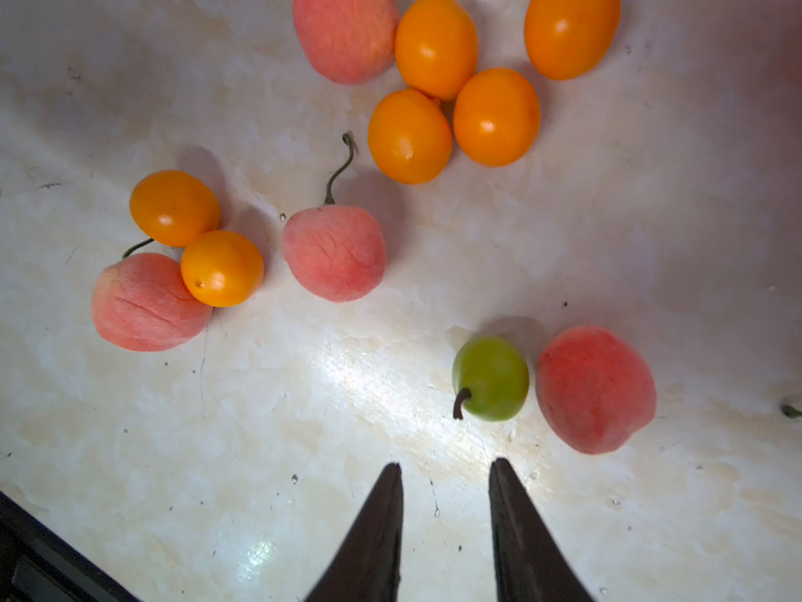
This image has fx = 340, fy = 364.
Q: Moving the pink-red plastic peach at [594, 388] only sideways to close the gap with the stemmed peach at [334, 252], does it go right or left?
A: Left
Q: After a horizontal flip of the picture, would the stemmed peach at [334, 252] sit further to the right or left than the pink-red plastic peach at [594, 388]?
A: Right
